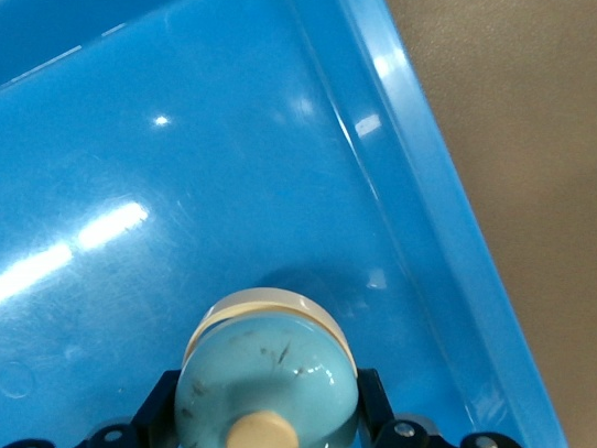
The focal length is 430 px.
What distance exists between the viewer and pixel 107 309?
17.6cm

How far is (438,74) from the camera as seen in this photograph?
0.166 m

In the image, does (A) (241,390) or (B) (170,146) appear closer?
(A) (241,390)

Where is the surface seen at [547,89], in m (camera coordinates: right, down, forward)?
(0.097, -0.052, 0.166)

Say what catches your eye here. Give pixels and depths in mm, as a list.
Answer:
- tray floor (163,131): 168 mm
- light-blue bell (268,401): 115 mm

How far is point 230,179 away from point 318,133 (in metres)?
0.039

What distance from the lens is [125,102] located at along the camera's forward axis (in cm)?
16.7

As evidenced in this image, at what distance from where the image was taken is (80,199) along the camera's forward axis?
17.1 centimetres

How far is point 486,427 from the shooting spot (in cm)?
16.7

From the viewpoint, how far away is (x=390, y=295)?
0.172 m

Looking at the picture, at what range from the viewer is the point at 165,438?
129mm

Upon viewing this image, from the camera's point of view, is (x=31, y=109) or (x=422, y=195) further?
(x=31, y=109)

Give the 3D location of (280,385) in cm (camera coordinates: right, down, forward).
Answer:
(-0.5, 4.5, 11.7)

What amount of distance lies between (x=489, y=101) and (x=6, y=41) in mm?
179

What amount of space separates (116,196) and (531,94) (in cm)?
16.9

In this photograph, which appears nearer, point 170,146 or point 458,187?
point 458,187

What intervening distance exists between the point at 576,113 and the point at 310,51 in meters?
0.107

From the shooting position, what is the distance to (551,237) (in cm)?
17.2
